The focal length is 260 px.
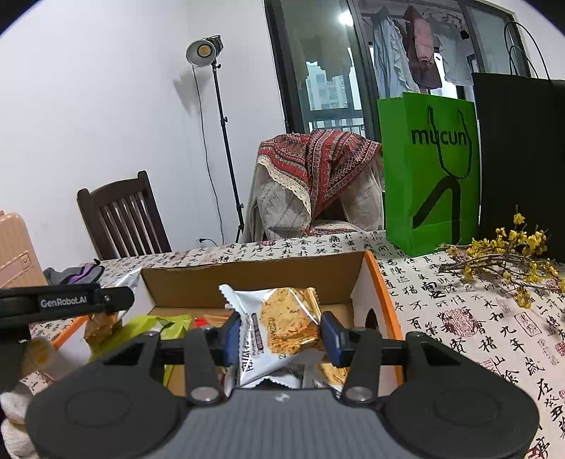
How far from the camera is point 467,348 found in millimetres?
207

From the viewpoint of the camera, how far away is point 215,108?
143.7cm

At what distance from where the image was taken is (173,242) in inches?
51.15

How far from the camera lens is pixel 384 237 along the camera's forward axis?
500 mm

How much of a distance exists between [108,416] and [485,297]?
37.8cm

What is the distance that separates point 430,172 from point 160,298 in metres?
0.463

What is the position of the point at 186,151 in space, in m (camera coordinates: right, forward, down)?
(-0.602, 1.482, -0.649)

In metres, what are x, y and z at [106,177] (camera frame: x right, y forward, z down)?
(-0.686, 0.821, -0.304)

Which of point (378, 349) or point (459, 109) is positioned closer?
point (378, 349)

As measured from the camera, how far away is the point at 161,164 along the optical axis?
1.211m

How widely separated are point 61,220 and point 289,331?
869 mm

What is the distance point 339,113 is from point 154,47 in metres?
1.373

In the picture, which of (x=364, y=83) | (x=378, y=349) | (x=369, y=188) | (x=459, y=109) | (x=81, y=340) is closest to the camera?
(x=378, y=349)

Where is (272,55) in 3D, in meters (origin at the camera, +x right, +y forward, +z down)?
(-0.074, 1.440, -1.383)

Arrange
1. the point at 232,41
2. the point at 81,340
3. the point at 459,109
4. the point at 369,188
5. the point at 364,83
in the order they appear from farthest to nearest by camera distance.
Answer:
the point at 364,83 → the point at 232,41 → the point at 369,188 → the point at 459,109 → the point at 81,340

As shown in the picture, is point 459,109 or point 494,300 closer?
point 494,300

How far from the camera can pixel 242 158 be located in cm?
158.8

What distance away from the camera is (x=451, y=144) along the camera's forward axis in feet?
1.095

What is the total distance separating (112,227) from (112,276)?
1.341 feet

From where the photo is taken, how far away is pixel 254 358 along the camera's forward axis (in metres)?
0.123

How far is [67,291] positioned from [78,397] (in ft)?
0.336

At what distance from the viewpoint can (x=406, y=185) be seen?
373 millimetres
